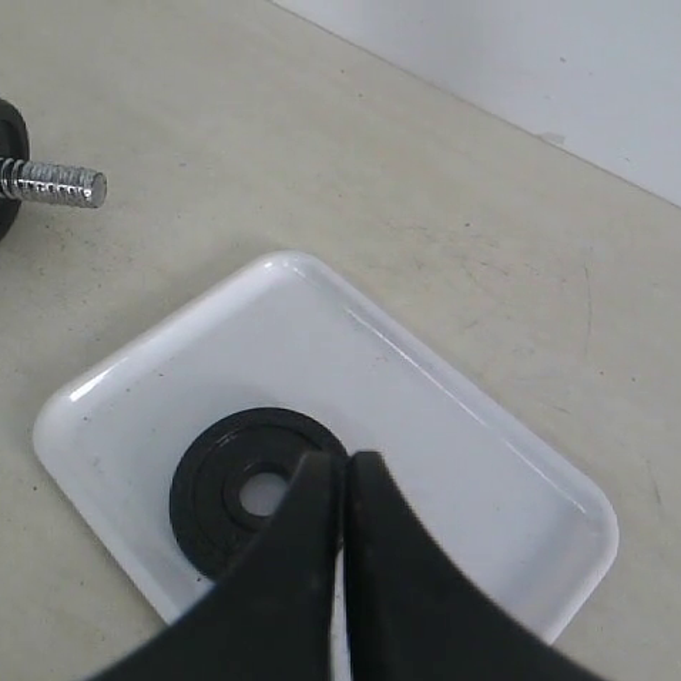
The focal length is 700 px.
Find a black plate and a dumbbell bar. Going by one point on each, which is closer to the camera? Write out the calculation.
Black plate: pixel (220, 500), depth: about 34.9 cm
Dumbbell bar: pixel (42, 180), depth: about 41.8 cm
Depths: 34.9 < 41.8
Closer to the camera: black plate
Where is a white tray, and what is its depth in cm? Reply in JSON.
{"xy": [469, 472], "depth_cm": 37.7}
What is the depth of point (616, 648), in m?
0.328
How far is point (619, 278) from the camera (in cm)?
47.2
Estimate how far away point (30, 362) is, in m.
0.407
